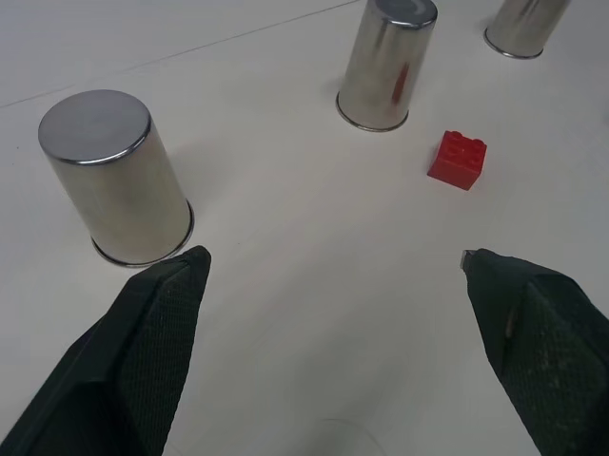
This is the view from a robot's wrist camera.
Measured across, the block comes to three centimetres.
